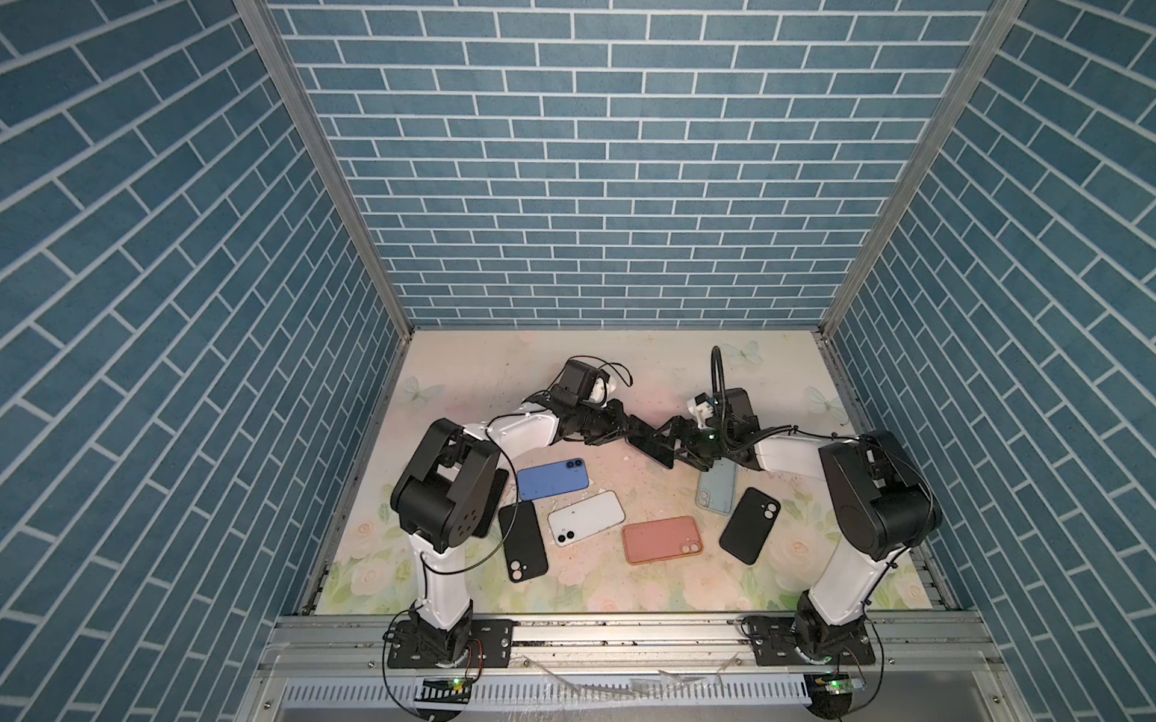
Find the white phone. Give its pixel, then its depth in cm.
(596, 512), 90.2 cm
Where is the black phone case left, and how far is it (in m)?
(524, 544), 0.859 m
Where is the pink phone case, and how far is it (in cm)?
(656, 539), 87.1 cm
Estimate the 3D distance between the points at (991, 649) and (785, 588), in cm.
34.0
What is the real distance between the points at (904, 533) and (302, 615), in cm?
99.4
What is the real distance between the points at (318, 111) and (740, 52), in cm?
77.9
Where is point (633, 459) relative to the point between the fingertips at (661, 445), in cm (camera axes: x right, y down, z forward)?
-6.0, 3.5, 2.0
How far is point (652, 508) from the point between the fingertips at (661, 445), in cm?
13.3
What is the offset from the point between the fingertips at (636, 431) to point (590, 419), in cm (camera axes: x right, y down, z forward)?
-9.4, -3.7, -10.4
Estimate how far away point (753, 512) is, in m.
0.91
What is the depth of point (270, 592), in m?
0.76
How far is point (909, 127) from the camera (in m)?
0.87
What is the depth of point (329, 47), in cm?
76.1
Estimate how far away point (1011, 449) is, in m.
0.72
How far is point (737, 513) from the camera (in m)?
0.90
